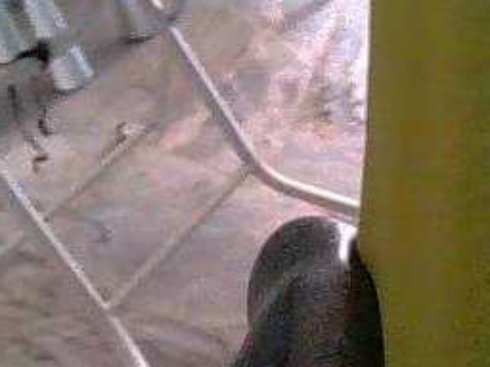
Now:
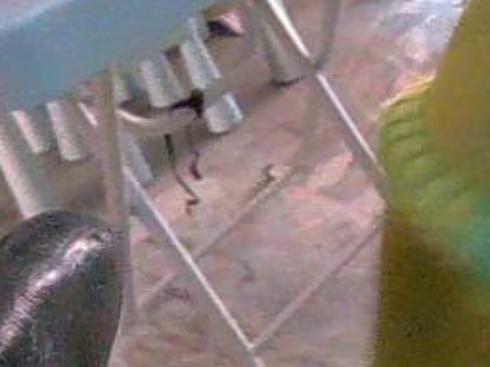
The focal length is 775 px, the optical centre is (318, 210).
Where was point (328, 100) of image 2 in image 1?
[182, 55]
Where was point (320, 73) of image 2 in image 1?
[174, 26]
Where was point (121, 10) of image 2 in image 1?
out of view
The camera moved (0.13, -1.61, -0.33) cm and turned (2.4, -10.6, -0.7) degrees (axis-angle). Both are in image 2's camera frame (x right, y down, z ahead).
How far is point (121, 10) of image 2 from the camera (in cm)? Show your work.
In image 1: out of view, so can't triangulate
Estimated depth: about 43.1 cm
